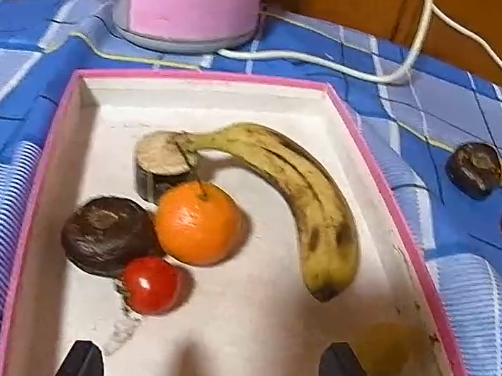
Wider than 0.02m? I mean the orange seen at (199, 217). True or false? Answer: true
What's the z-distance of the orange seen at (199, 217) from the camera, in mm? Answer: It's about 195mm away.
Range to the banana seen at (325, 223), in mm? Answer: Its depth is about 207mm.
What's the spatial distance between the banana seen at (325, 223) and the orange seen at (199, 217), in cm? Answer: It comes to 6.2cm.
